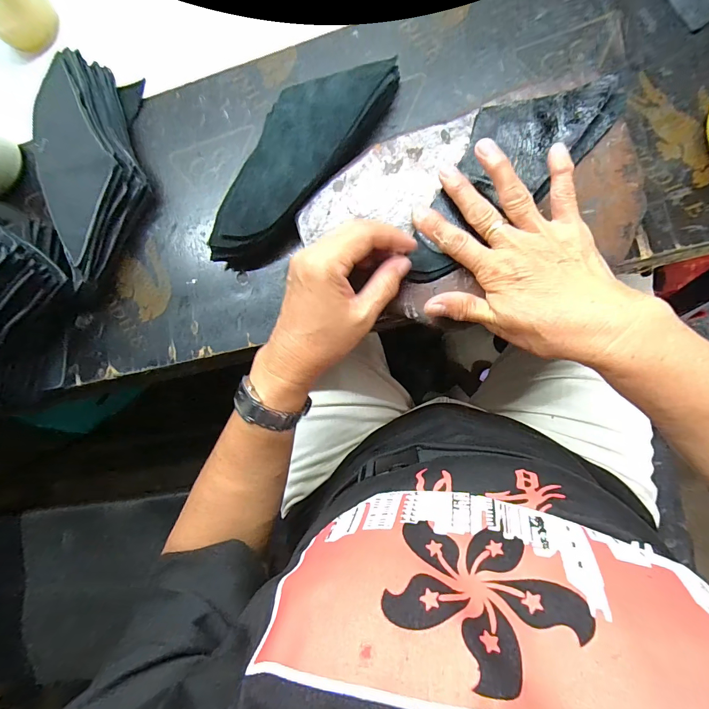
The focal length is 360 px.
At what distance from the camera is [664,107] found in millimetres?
298

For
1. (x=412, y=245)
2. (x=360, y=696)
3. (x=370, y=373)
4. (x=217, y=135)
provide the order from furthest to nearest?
(x=370, y=373) > (x=217, y=135) > (x=412, y=245) > (x=360, y=696)

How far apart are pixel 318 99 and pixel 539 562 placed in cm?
36.2

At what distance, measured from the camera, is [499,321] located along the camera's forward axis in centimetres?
26.1

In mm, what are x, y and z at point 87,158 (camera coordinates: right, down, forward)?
(-245, -180, 334)

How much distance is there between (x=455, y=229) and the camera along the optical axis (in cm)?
27.7

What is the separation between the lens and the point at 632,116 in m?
0.30

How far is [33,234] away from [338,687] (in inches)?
15.87

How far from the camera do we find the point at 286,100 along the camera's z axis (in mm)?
309

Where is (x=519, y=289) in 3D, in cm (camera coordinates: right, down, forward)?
(11.5, -4.6, 25.3)

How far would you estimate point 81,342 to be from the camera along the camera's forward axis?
364mm

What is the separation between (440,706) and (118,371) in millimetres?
349

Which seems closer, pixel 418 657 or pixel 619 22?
pixel 418 657

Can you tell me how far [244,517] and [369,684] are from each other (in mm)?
168

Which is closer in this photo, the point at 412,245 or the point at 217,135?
the point at 412,245

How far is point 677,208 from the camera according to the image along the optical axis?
0.968 ft

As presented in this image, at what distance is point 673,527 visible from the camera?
47.8 cm

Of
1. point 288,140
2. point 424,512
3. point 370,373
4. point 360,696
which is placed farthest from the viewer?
point 370,373

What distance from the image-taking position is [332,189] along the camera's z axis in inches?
12.37

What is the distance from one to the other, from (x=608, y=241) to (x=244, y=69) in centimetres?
36.0

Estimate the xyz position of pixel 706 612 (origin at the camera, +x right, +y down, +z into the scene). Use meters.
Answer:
(0.150, 0.110, 0.155)
